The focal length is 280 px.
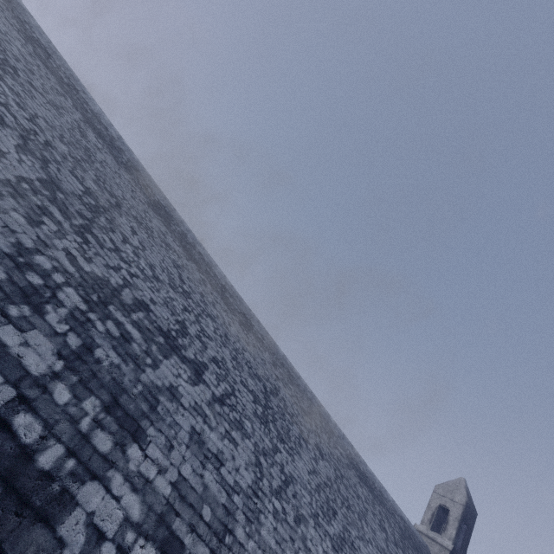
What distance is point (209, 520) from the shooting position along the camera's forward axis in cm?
460

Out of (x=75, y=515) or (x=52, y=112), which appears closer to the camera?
(x=75, y=515)

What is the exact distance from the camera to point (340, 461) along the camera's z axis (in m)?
10.6

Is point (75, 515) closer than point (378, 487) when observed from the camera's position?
Yes

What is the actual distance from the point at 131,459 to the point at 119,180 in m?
8.24

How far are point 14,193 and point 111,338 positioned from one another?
3.26m

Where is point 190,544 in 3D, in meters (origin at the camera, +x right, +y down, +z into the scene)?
(-1.28, 3.99, 4.12)

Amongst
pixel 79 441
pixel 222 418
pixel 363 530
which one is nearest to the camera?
pixel 79 441

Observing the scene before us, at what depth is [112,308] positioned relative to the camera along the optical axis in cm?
550

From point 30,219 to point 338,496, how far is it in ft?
35.7

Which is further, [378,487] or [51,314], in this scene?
[378,487]

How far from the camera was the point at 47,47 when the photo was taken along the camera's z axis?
388 inches

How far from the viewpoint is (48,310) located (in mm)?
4352

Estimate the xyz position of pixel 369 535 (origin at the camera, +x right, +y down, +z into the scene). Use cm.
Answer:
(297, 832, 891)

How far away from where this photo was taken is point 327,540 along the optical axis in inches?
274

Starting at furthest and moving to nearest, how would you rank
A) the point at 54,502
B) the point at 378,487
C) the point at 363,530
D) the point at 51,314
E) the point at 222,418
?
1. the point at 378,487
2. the point at 363,530
3. the point at 222,418
4. the point at 51,314
5. the point at 54,502

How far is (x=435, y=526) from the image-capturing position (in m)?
14.2

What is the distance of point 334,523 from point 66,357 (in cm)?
812

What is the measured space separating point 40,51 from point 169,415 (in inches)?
499

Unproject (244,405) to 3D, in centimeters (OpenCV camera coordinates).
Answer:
(-86, 342, 737)

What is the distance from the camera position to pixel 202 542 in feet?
14.1

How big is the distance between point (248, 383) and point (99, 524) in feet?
16.5

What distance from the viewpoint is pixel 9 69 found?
733cm
